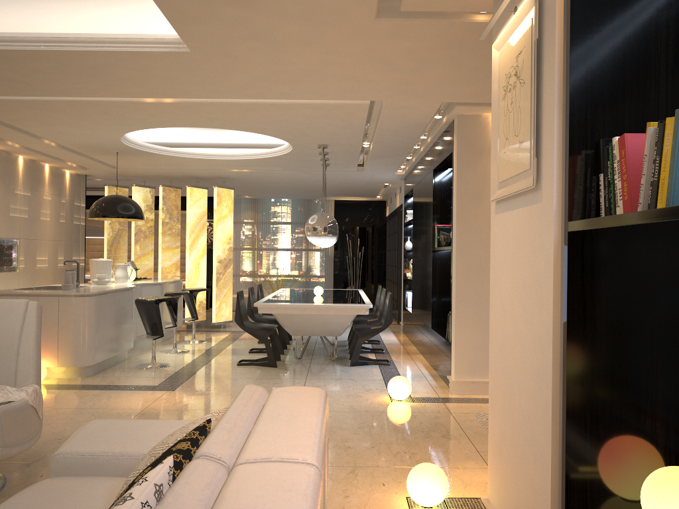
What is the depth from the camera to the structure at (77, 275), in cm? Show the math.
Opposite edges: (65, 260), (79, 287)
Actual span parallel to the image plane: about 34.1 cm
Apparent span = sqrt((79 - 65)^2 + (287 - 260)^2) = 30 px
Focal length: about 590 px
Distance = focal length * actual span / apparent span = 590 * 34.1 / 30 = 670.6 cm
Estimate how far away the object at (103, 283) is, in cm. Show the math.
Opposite edges: (90, 283), (113, 282)
Actual span parallel to the image plane: about 28.2 cm
Apparent span = sqrt((113 - 90)^2 + (283 - 282)^2) = 23 px
Distance = focal length * actual span / apparent span = 590 * 28.2 / 23 = 723.4 cm
